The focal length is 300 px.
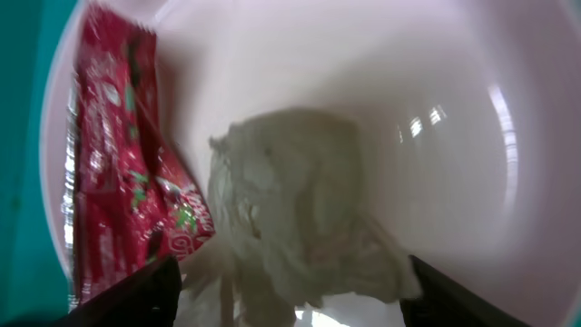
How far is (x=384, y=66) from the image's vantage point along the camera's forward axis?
0.336 ft

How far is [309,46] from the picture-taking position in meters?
0.109

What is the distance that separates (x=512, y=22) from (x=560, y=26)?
1.1 cm

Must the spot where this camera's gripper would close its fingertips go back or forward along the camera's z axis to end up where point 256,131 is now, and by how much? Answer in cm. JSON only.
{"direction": "forward", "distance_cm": 1.8}

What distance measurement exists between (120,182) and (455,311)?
0.353 ft

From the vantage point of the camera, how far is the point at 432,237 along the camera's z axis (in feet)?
0.327

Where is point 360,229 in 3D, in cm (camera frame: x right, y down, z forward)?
(2.6, 2.4, 10.5)

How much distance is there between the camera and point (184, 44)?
0.394 feet

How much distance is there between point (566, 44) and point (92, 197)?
5.89 inches

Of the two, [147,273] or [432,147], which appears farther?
[432,147]

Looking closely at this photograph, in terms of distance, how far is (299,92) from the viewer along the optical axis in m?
0.111

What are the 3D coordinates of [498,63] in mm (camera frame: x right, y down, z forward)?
(63, -30, 87)

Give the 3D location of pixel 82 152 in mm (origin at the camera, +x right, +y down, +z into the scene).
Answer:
(-71, -4, 100)

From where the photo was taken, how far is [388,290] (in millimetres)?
101

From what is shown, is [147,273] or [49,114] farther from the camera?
[49,114]

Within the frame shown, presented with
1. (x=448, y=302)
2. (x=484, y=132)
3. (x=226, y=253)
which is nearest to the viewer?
(x=448, y=302)

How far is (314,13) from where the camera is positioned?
0.108m

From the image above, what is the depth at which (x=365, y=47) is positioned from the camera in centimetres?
10.4

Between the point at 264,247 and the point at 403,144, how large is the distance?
6.2cm

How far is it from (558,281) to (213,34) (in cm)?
13.9

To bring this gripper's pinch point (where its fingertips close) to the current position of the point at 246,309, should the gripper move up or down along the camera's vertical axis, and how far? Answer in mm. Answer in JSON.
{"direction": "down", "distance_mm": 22}

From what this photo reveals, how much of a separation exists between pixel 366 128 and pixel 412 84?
21mm

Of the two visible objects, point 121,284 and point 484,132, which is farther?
point 484,132

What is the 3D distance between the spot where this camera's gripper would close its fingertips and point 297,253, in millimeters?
11

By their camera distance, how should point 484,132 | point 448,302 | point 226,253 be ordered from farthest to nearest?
1. point 226,253
2. point 484,132
3. point 448,302

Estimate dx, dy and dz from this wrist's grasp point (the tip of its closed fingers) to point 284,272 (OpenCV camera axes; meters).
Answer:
(-0.001, 0.005, 0.012)

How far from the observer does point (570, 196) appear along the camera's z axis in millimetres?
79
